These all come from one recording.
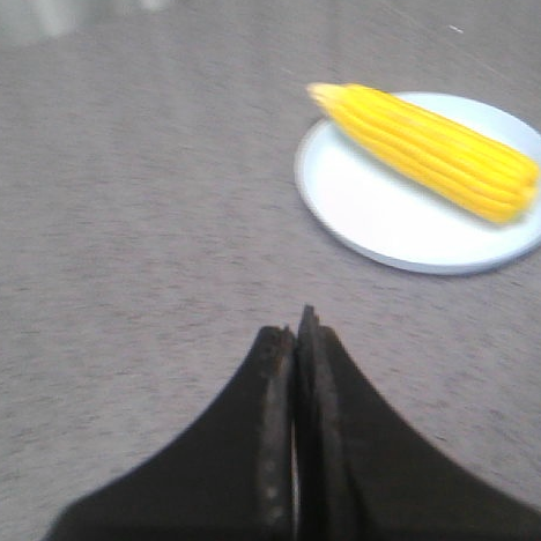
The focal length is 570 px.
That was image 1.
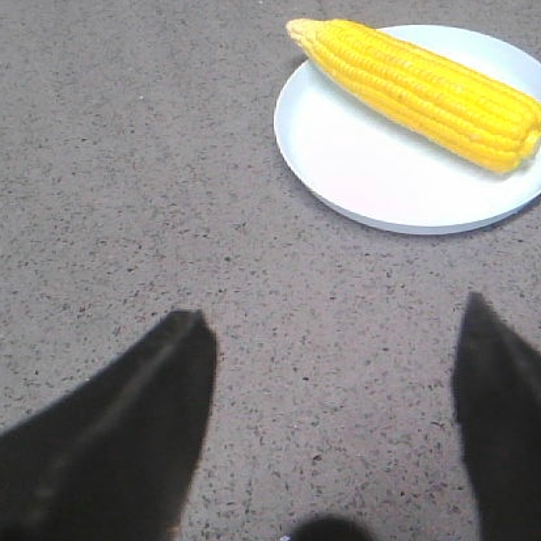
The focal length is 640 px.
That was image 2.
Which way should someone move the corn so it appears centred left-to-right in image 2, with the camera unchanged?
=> Left
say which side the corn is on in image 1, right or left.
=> Right
